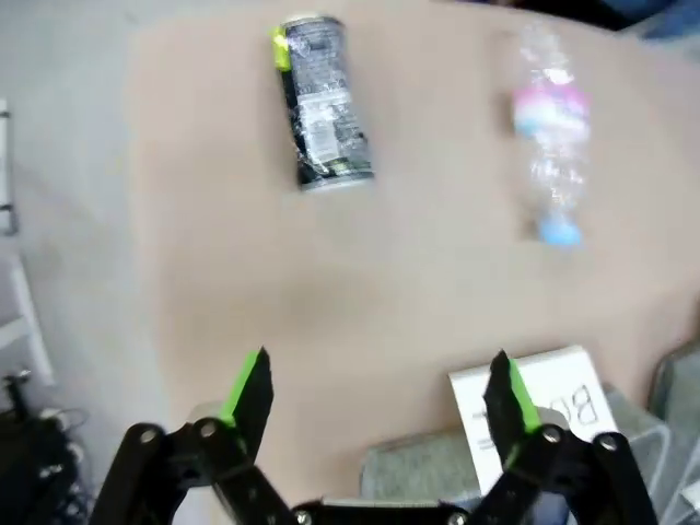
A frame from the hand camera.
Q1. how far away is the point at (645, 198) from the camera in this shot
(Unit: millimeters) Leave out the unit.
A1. 300

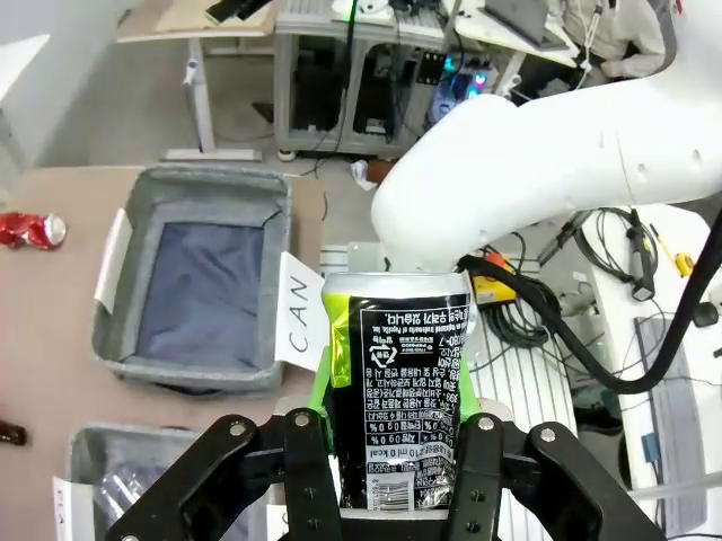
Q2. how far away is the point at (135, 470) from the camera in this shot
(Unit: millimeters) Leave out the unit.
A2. 374

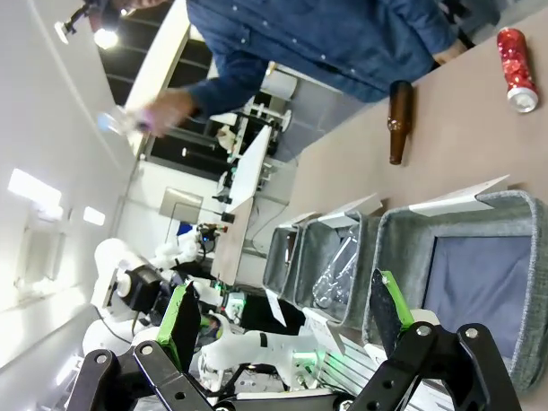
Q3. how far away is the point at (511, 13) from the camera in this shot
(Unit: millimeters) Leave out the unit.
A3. 1059

